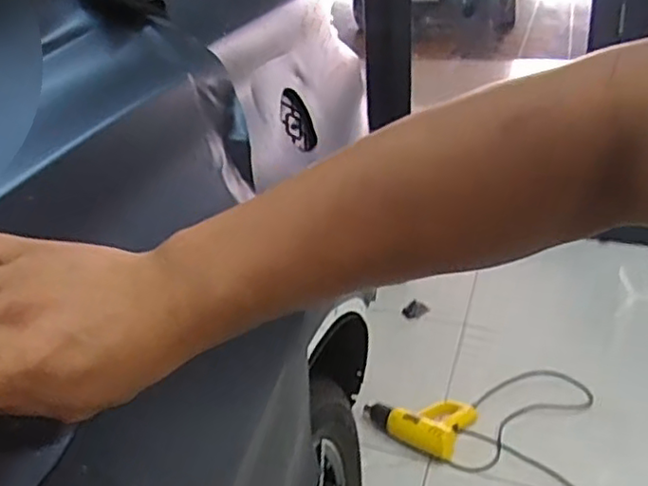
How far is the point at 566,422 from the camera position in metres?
1.83

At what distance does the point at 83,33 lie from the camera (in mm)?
475

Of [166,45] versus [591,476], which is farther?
[591,476]

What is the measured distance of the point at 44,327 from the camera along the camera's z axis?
0.28 m

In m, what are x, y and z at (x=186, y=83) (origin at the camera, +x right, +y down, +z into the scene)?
(-0.119, -0.138, 0.523)

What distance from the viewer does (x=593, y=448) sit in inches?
68.87

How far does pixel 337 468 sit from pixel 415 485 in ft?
1.98

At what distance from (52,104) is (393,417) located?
146.7cm

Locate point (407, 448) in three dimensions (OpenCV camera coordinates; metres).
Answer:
(0.211, 0.531, 1.748)

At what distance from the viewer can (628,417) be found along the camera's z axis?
184.5 centimetres

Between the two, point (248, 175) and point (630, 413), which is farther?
point (630, 413)

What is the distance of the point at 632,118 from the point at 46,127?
377 mm

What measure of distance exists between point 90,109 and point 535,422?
165.2 cm

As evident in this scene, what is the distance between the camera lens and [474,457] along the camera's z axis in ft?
5.66

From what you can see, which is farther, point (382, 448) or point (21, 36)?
point (382, 448)

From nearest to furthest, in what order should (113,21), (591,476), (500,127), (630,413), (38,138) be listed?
(500,127) < (38,138) < (113,21) < (591,476) < (630,413)

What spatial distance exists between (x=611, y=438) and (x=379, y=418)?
0.60m

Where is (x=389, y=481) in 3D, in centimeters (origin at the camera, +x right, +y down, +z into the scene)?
(15.3, 58.0, 164.7)

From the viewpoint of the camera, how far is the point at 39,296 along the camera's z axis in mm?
289

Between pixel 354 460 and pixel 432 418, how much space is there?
708 millimetres

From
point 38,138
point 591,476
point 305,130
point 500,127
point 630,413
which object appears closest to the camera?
point 500,127

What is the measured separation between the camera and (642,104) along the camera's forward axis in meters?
0.27

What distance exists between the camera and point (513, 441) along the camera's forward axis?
176.6 cm
